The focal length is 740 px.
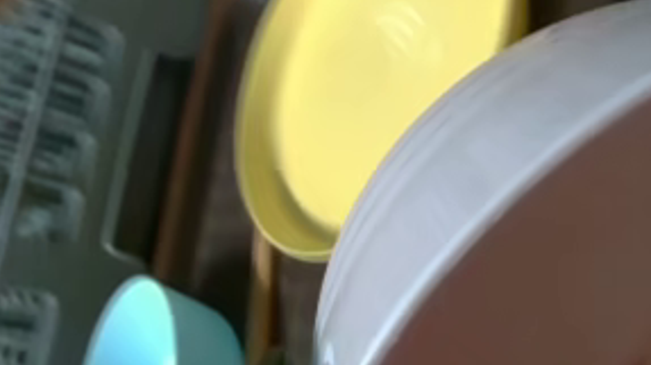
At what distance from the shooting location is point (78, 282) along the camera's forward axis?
475mm

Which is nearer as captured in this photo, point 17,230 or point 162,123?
point 17,230

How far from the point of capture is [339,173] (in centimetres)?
34.6

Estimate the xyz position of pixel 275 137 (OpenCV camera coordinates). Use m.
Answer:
(-0.027, -0.025, 0.392)

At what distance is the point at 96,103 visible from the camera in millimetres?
501

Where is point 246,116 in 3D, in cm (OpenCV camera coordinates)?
(-4.3, -3.6, 39.8)

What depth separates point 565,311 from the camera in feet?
0.448

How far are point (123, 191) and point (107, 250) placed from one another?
42 mm

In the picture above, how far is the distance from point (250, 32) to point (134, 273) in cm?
17.9

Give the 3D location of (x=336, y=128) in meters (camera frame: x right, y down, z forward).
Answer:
(0.005, -0.027, 0.355)

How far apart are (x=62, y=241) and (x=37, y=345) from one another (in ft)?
0.218

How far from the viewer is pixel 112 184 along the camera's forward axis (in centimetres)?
49.6

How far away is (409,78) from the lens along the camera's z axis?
31.9cm

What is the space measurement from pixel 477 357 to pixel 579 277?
0.078 feet

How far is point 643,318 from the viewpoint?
14.1 cm

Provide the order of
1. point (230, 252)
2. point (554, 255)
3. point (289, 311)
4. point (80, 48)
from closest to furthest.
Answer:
1. point (554, 255)
2. point (289, 311)
3. point (230, 252)
4. point (80, 48)

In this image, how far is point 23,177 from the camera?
0.465m

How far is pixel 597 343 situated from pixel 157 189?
1.369ft

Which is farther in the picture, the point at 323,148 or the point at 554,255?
the point at 323,148

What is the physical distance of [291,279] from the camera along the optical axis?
0.360m

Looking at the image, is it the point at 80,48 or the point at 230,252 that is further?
the point at 80,48

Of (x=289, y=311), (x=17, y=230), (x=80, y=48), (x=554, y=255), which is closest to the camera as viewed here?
(x=554, y=255)

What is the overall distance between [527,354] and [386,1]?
245 millimetres
